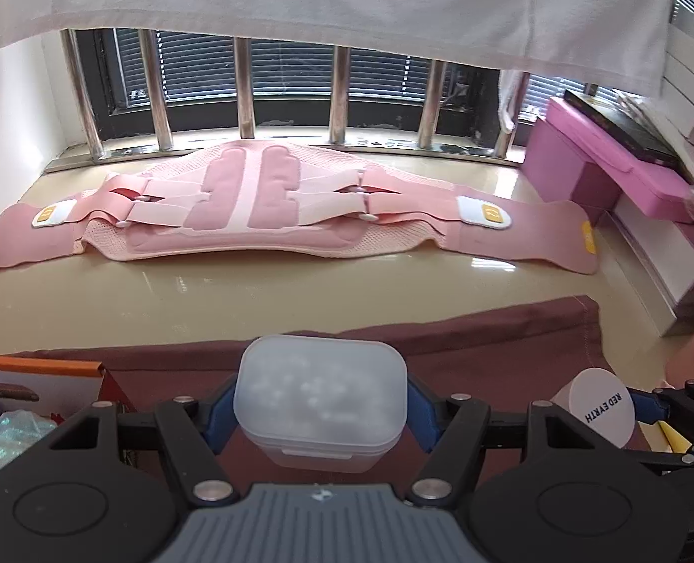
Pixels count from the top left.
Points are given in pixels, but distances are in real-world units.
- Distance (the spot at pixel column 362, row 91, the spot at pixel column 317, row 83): 0.076 metres
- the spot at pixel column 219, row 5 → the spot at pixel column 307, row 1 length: 0.098 metres
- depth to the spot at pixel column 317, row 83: 0.554 metres
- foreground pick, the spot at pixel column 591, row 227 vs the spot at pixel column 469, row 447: the spot at pixel column 469, row 447
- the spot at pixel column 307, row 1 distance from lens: 0.330 metres
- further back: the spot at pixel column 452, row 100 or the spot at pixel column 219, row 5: the spot at pixel column 452, row 100
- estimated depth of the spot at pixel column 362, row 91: 0.571 metres
